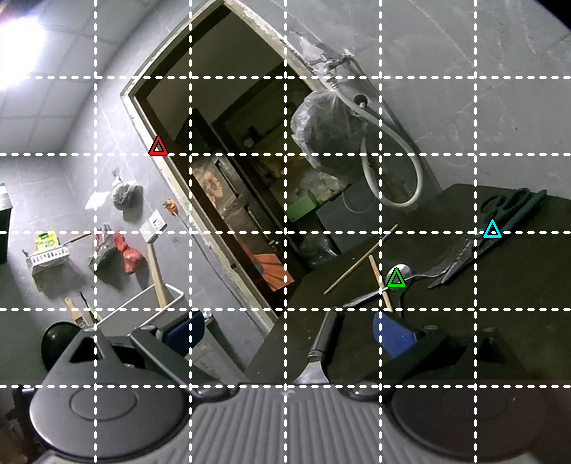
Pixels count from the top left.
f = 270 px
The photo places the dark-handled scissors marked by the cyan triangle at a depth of 9.2 in.
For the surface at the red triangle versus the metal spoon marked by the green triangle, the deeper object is the surface at the red triangle.
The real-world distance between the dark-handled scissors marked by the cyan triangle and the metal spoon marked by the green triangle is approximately 5.4 in.
